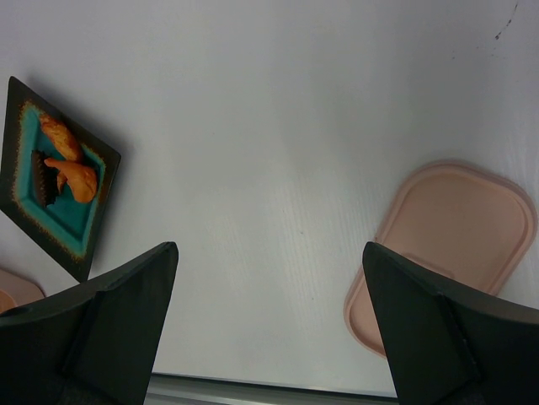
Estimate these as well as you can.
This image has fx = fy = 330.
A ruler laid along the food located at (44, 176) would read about 2.7 inches.
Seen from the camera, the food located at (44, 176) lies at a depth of 16.6 inches.
